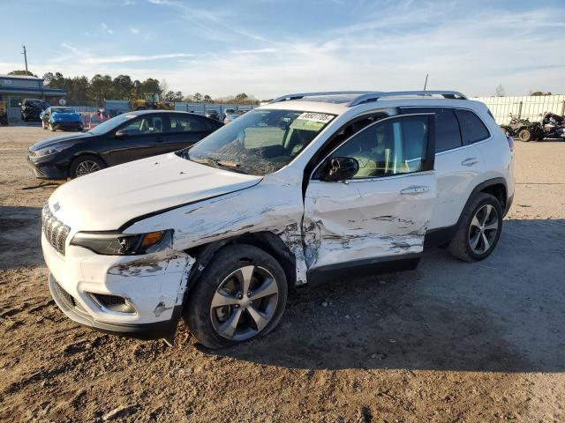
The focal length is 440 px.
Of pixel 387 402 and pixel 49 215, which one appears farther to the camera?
pixel 49 215

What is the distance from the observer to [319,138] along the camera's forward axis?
3555mm

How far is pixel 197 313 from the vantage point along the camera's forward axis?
2.95 m

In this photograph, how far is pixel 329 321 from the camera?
3.65 m

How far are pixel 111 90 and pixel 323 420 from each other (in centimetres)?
7822

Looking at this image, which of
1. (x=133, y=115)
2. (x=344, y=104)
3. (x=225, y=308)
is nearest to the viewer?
(x=225, y=308)

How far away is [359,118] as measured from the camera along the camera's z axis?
374 centimetres

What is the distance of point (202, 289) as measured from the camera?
9.59 ft

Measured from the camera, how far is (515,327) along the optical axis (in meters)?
3.64

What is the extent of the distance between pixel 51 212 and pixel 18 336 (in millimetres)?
962

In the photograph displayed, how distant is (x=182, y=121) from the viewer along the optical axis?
30.2 feet

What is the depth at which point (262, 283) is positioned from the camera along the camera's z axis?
10.7ft

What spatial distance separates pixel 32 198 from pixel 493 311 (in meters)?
7.33

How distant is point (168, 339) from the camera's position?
3.23 meters

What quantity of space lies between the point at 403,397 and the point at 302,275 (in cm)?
111

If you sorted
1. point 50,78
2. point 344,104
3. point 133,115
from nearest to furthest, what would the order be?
point 344,104, point 133,115, point 50,78

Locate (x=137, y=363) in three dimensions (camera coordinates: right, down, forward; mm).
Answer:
(-1002, 1051, 3008)

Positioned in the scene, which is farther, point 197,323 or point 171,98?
point 171,98

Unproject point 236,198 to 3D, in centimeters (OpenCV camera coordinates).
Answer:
(-32, -9, 303)

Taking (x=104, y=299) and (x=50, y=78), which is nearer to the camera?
(x=104, y=299)

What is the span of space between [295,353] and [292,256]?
0.71 metres

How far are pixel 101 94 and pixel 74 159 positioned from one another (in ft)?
234

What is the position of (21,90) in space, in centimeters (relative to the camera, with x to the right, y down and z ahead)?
(-3389, -1577, 5662)
